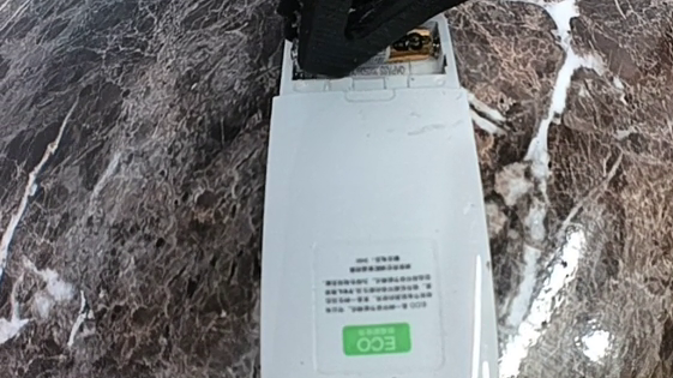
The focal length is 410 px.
Q1. Compute the real length of the green sticker.
A1. 14 millimeters

